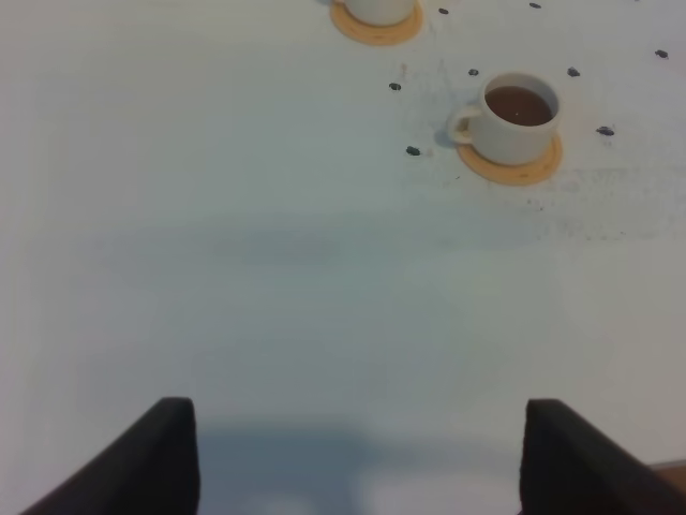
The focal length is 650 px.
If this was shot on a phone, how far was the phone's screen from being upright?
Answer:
57 degrees
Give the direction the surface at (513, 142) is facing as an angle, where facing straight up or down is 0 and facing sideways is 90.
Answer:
87 degrees
